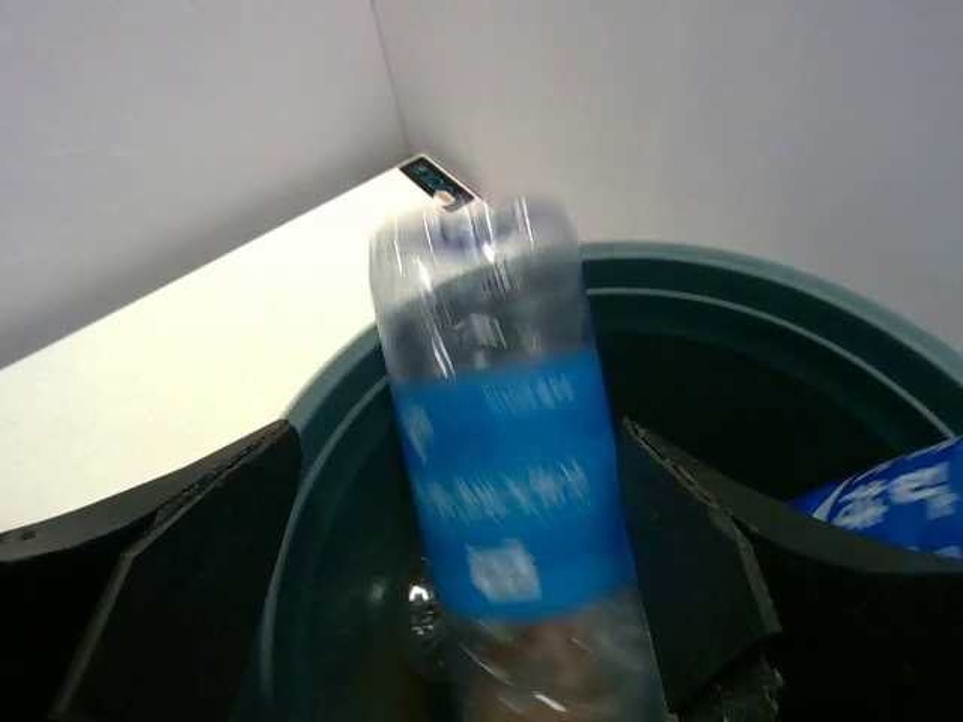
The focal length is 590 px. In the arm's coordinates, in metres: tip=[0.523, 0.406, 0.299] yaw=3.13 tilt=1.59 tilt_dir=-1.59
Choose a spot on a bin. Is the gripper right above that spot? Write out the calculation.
Bin: pixel (757, 364)
Spot straight below the gripper: (463, 464)
Offset right in the picture: about 0.100 m
Offset up in the picture: about 0.054 m
Picture right, in the arm's axes = (cos(yaw), sin(yaw)) = (cos(3.13), sin(3.13)) = (-1.000, 0.012)
Picture up, in the arm's axes = (-sin(yaw), cos(yaw)) = (-0.012, -1.000)
Move = offset right * picture right + offset up * picture up = 0.100 * (-1.000, 0.012) + 0.054 * (-0.012, -1.000) = (-0.101, -0.053) m
Goal = tip + move = (0.523, 0.406) + (-0.101, -0.053) = (0.422, 0.353) m
Length of the move = sqrt((-0.101)^2 + (-0.053)^2) = 0.114 m
Lined up (within 0.02 m)? 0.114 >= 0.02, so no
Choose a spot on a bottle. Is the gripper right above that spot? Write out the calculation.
Bottle: pixel (486, 334)
Spot straight below the gripper: (463, 464)
Offset right in the picture: about 0.008 m
Offset up in the picture: about 0.028 m
Picture right, in the arm's axes = (cos(yaw), sin(yaw)) = (cos(3.13), sin(3.13)) = (-1.000, 0.012)
Picture up, in the arm's axes = (-sin(yaw), cos(yaw)) = (-0.012, -1.000)
Move = offset right * picture right + offset up * picture up = 0.008 * (-1.000, 0.012) + 0.028 * (-0.012, -1.000) = (-0.008, -0.028) m
Goal = tip + move = (0.523, 0.406) + (-0.008, -0.028) = (0.515, 0.378) m
Length of the move = sqrt((-0.008)^2 + (-0.028)^2) = 0.029 m
Lined up (within 0.02 m)? 0.029 >= 0.02, so no
